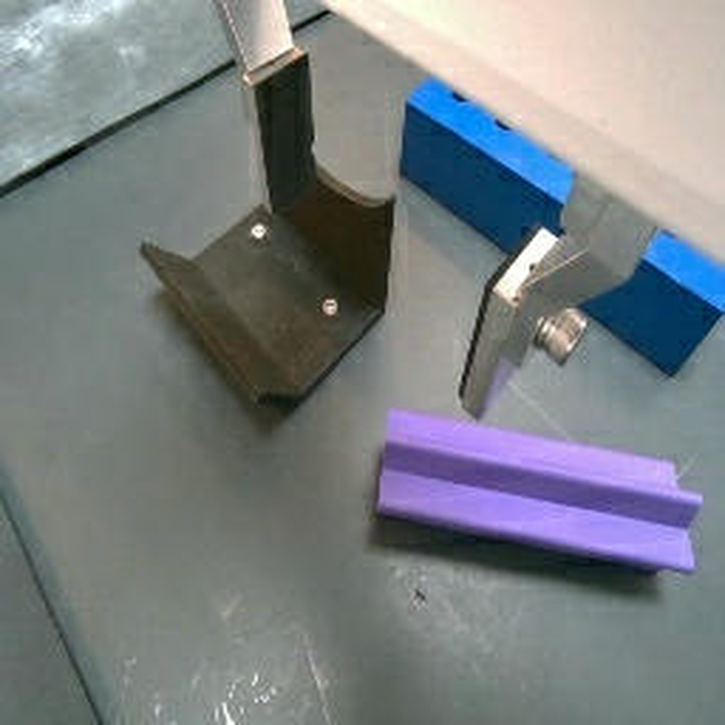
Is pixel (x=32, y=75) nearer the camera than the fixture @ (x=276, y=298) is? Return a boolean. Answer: false
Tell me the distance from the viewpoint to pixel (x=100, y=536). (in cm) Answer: 23.4 cm
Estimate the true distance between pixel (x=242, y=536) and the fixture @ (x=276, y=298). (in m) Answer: 0.120 m
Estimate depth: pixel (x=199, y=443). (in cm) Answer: 25.9 cm
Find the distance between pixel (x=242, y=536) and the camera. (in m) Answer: 0.235 m
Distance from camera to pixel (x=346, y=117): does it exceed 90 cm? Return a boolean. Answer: false
